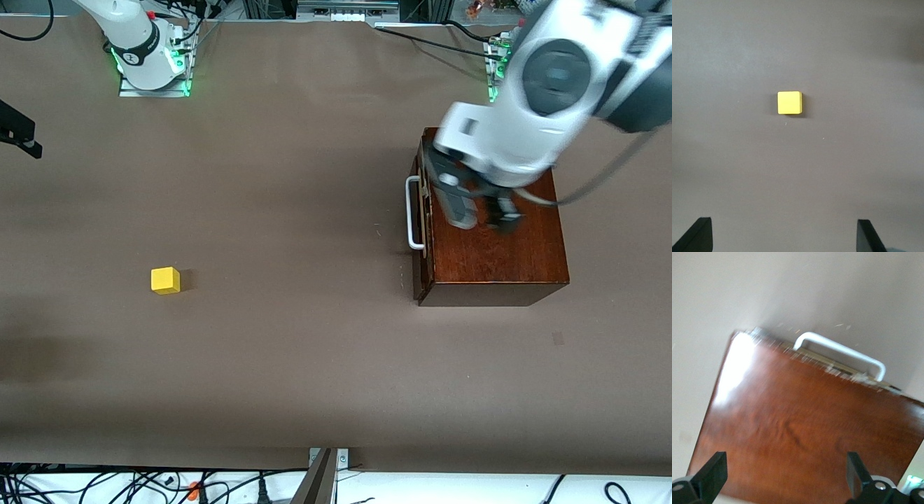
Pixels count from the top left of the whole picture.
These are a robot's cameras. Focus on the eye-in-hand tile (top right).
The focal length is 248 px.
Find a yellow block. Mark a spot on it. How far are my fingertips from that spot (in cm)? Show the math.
Where the fingertips would meet: at (786, 225), depth ≈ 16.4 cm
Yellow block: at (790, 102), depth ≈ 55.4 cm
Ahead = object depth - fingertip depth = 55.4 - 16.4 = 39.0 cm
Right of the fingertips ≈ -1.8 cm
Down from the fingertips ≈ -13.3 cm
Straight-line distance = √(ahead² + right² + down²) = √(39.0² + (-1.8)² + (-13.3)²) = 41.2 cm
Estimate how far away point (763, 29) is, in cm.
58.1
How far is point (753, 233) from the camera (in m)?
0.657
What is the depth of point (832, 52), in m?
0.574
